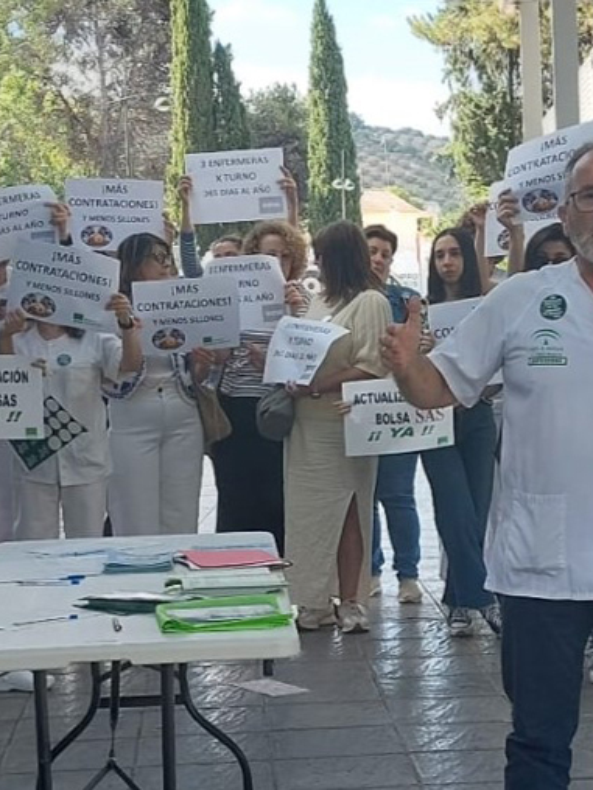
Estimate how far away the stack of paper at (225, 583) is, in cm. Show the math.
Edge pixels: (164, 585), (286, 579)
Actual span ≈ 30.7 cm
Span in pixels = √((286 − 164)² + (585 − 579)²) = 122 px
Focal length ≈ 1360 px
Depth = focal length × actual span / span in pixels = 1360 × 30.7 / 122 = 342.2 cm
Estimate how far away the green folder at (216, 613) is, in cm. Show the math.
Edge pixels: (155, 619), (292, 609)
Actual span ≈ 31.1 cm
Span in pixels = √((292 − 155)² + (619 − 609)²) = 137 px
Depth = focal length × actual span / span in pixels = 1360 × 31.1 / 137 = 308.7 cm
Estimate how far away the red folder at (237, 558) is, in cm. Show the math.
Edge pixels: (176, 560), (280, 557)
Actual span ≈ 29.0 cm
Span in pixels = √((280 − 176)² + (560 − 557)²) = 104 px
Depth = focal length × actual span / span in pixels = 1360 × 29.0 / 104 = 379.2 cm
